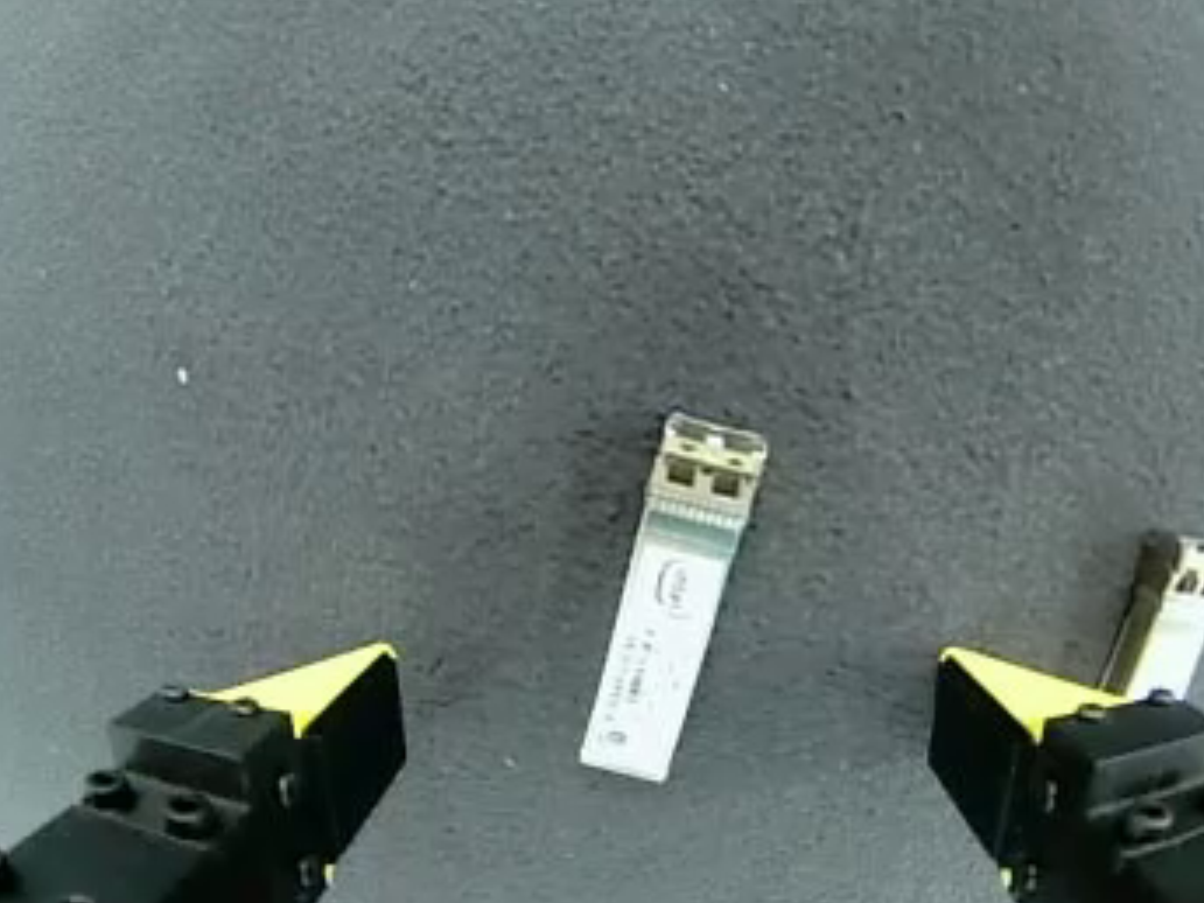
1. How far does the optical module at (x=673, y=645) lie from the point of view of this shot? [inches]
4.1 in
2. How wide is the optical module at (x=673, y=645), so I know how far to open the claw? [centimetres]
1.4 cm
